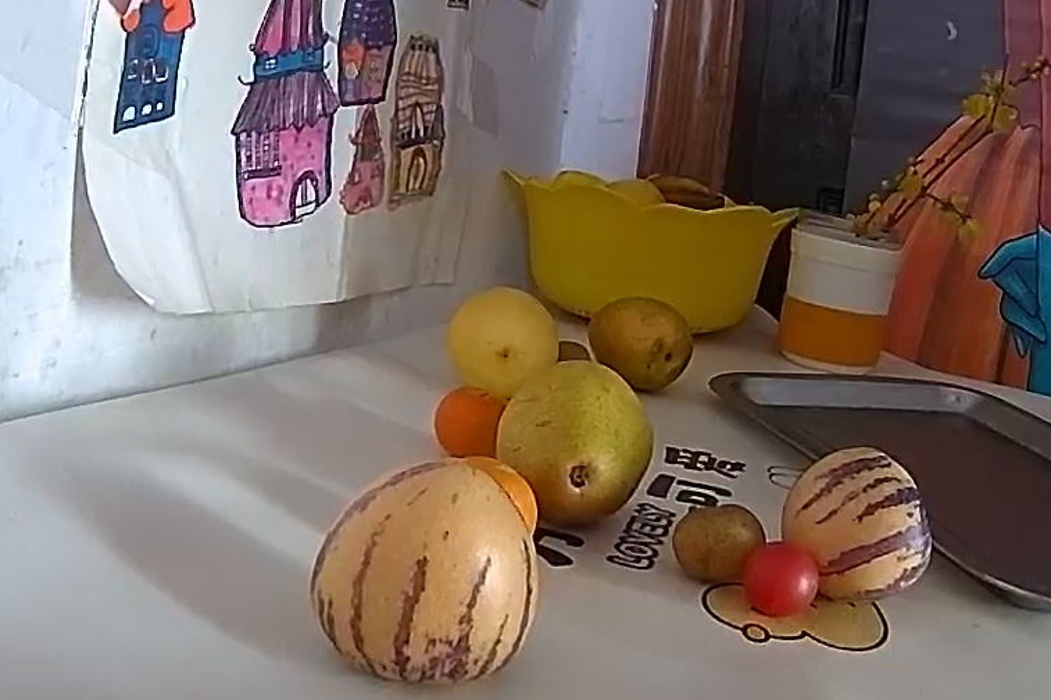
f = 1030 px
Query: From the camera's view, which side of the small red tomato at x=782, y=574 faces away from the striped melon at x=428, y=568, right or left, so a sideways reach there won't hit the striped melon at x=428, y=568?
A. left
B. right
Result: B.
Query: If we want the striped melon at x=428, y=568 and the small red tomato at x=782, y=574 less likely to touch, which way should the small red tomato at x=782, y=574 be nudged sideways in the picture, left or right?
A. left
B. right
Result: B.
